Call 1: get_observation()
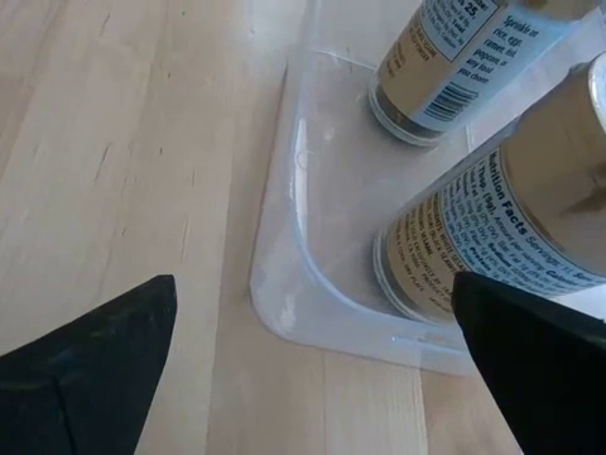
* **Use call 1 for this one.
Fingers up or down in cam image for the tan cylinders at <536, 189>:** up
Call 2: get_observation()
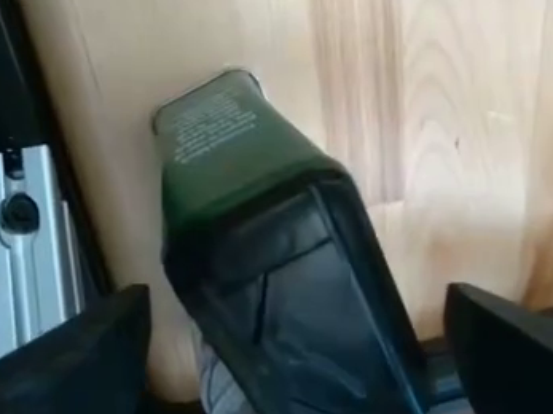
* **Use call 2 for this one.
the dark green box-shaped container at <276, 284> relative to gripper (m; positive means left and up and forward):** 0.008, 0.020, -0.026
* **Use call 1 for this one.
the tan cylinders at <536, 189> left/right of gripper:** right
